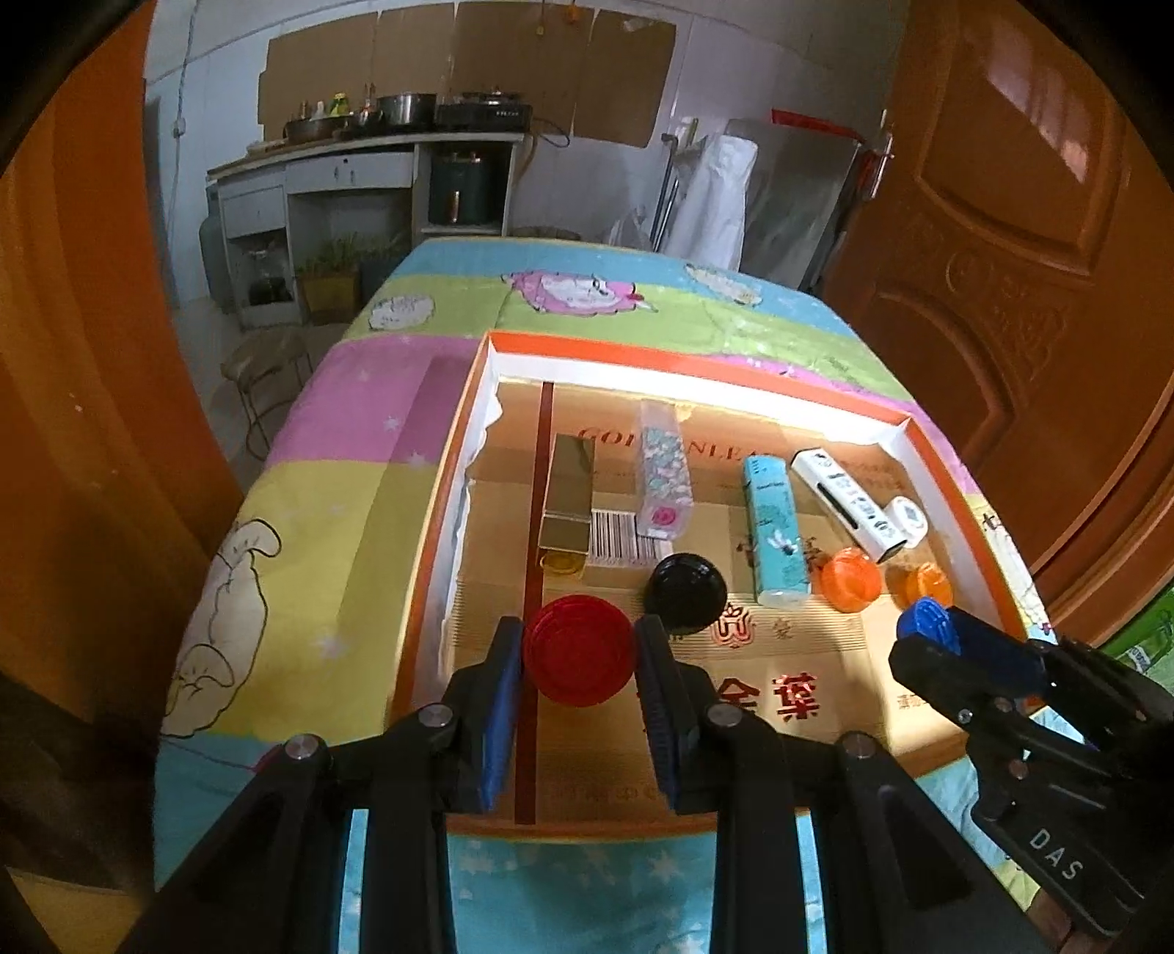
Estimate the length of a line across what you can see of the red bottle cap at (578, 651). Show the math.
Actual size ≈ 3.0 cm
Edge pixels: (569, 595), (587, 705)
Size in pixels = sqrt((587 - 569)^2 + (705 - 595)^2) = 111 px
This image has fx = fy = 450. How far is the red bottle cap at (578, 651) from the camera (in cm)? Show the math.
Depth = focal length * actual size / size in pixels = 450 * 3.0 / 111 = 12.2 cm
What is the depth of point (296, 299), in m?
1.360
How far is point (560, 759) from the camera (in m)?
0.129
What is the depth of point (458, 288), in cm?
34.1
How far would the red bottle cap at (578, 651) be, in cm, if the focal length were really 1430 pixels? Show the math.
Depth = focal length * actual size / size in pixels = 1430 * 3.0 / 111 = 38.6 cm
